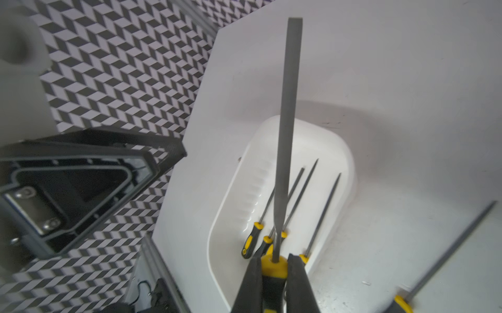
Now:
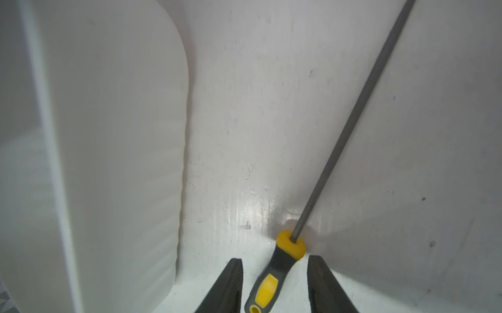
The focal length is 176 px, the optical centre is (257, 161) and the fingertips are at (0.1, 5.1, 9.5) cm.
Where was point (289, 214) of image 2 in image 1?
[402, 286]
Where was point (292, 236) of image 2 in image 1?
[406, 300]
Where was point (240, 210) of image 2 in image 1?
[365, 272]
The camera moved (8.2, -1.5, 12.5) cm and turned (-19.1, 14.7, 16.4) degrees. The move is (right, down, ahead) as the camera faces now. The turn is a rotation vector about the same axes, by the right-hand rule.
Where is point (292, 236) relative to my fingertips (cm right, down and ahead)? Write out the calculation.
Match in image 1: (406, 300)
Lens distortion: small, but non-square pixels can throw off triangulation
Depth ≈ 9.8 cm
Right of the camera ≈ 1.9 cm
Down from the camera ≈ 3.9 cm
From the fingertips = (right, down, depth) − fingertips = (1.9, 3.9, 9.8) − (0.1, 5.1, 9.5) = (1.8, -1.2, 0.3) cm
Is that point where the fingertips would close? maybe
